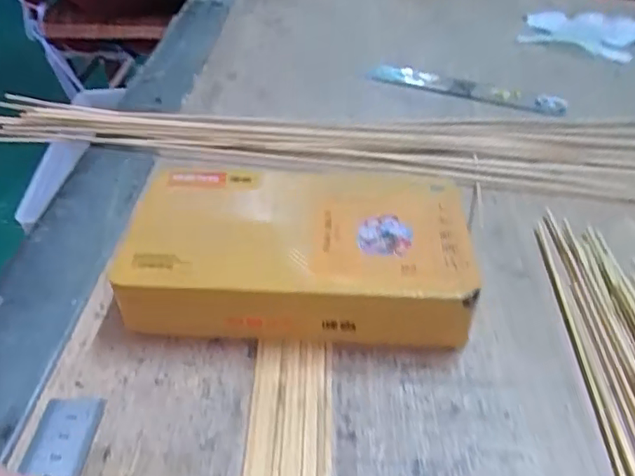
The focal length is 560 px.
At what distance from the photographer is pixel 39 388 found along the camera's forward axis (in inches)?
10.74

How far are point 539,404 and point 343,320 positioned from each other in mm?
100

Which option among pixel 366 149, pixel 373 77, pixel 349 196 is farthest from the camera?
pixel 373 77

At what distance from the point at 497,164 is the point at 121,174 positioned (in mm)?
277

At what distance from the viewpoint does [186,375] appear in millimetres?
279

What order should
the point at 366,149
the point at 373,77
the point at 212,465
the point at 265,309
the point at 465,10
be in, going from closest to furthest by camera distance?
1. the point at 212,465
2. the point at 265,309
3. the point at 366,149
4. the point at 373,77
5. the point at 465,10

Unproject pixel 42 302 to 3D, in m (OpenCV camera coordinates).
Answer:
(-0.155, 0.036, 0.317)

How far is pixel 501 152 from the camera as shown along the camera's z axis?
1.415ft

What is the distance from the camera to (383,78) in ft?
1.779

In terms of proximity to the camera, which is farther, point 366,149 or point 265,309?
point 366,149

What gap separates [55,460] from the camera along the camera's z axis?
244 mm

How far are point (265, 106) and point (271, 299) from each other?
0.296 meters

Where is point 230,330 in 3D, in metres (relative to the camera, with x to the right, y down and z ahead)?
(-0.045, 0.047, 0.289)

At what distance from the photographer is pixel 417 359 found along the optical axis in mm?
286

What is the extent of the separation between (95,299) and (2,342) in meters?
0.050

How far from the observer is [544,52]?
0.590 meters

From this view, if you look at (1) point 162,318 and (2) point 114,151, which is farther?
(2) point 114,151

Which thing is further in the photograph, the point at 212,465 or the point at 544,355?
the point at 544,355

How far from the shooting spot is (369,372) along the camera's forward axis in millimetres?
282

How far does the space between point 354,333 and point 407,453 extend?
64 mm

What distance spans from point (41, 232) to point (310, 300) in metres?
0.195

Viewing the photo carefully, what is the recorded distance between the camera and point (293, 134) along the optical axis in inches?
17.16

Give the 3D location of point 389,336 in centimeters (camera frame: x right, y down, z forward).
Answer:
(3.7, 5.0, 28.6)
